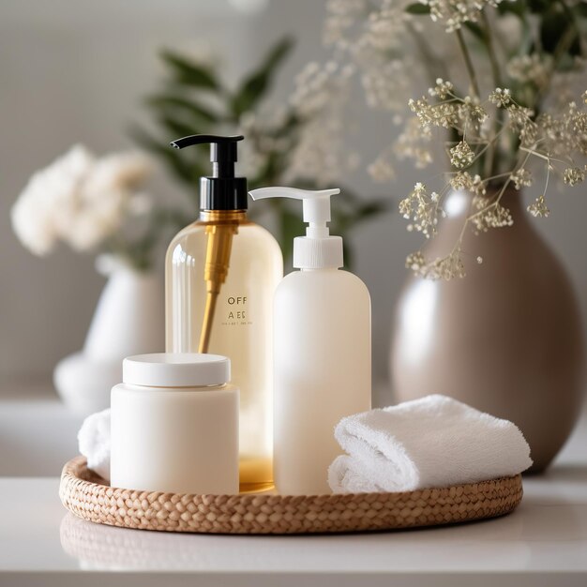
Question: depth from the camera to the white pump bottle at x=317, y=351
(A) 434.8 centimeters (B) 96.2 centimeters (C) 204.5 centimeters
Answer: B

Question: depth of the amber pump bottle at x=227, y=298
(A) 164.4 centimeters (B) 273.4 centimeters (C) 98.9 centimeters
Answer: C

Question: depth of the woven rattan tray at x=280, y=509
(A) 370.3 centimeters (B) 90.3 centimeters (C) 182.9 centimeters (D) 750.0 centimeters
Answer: B

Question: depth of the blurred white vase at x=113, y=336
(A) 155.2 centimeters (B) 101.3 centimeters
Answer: A

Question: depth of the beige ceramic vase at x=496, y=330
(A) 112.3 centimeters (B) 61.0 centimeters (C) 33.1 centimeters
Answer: A

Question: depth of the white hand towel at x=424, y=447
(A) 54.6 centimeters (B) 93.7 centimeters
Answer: B

